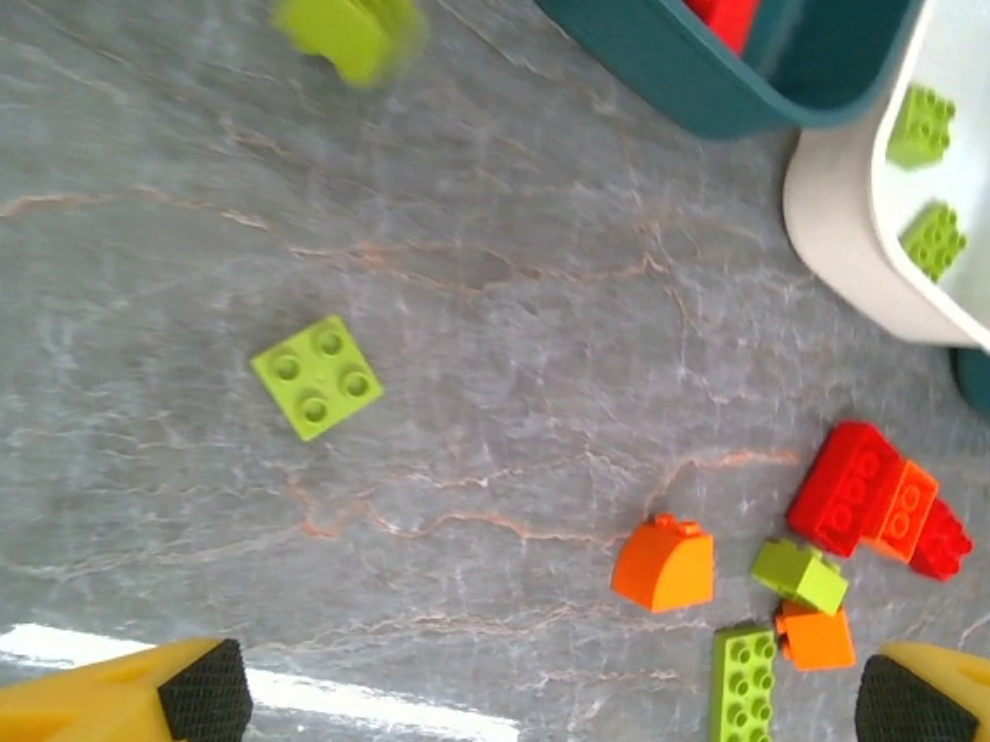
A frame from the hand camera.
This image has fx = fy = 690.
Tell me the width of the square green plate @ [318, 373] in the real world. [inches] 1.3 in
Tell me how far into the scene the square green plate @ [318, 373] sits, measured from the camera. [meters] 0.226 m
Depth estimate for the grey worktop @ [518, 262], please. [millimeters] 277 mm
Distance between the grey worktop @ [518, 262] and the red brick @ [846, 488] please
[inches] 8.0 in
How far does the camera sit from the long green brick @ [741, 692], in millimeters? 336 mm
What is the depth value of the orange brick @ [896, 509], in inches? 14.5 in
